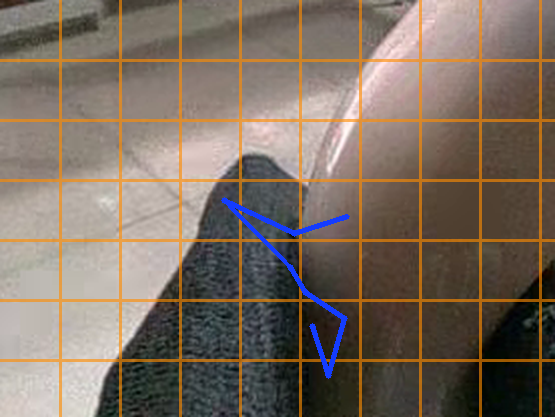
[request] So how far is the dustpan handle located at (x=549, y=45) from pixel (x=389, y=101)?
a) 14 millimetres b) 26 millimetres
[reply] a) 14 millimetres
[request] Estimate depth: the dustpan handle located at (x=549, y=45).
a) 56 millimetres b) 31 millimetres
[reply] a) 56 millimetres
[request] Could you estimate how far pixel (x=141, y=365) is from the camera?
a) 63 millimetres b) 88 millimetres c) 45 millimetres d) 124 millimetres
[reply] a) 63 millimetres
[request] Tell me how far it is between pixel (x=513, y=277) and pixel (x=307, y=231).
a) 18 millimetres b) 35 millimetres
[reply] a) 18 millimetres
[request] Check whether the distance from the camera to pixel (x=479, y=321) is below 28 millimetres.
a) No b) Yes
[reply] a) No
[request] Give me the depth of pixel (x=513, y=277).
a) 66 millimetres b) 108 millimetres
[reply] a) 66 millimetres
